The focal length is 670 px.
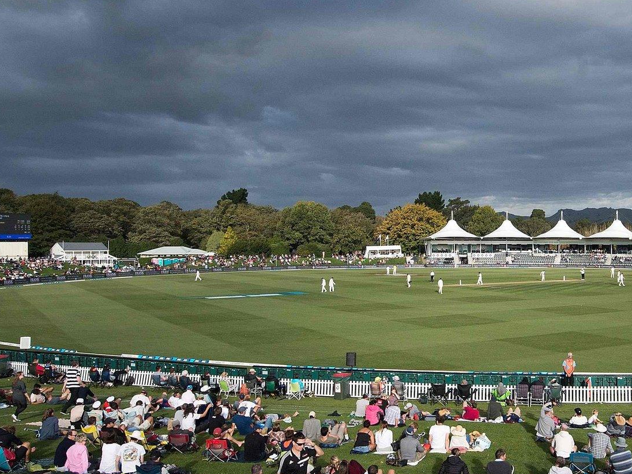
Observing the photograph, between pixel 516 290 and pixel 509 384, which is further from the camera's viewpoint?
pixel 516 290

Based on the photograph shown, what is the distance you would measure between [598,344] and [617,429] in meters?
15.9

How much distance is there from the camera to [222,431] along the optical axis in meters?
13.9

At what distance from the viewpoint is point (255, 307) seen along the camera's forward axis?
150 feet

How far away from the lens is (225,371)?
22.4 meters

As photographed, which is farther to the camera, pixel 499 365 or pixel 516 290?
pixel 516 290

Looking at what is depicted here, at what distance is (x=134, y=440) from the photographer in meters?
13.3

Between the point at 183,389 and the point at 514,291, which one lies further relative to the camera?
the point at 514,291

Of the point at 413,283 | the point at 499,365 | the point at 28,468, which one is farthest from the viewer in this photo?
the point at 413,283

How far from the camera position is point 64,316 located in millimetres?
43005

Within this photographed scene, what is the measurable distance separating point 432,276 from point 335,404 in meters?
51.6

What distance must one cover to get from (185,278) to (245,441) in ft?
224

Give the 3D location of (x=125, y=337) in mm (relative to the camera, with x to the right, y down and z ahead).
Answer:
(-9348, 4996, 34096)

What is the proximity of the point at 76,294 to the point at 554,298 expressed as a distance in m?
39.0

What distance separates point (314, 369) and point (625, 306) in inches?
1153

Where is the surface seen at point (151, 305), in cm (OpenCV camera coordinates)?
(-1150, 490, 4836)

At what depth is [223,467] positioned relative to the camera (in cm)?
1254

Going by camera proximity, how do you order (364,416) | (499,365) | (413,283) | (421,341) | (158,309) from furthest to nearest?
(413,283) > (158,309) > (421,341) > (499,365) > (364,416)

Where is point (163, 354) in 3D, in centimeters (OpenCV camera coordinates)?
(-643, 502, 2909)

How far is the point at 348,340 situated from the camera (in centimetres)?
3141

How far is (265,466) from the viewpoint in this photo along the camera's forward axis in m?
12.5

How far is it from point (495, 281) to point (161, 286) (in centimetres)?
3336

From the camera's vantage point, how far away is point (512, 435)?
571 inches
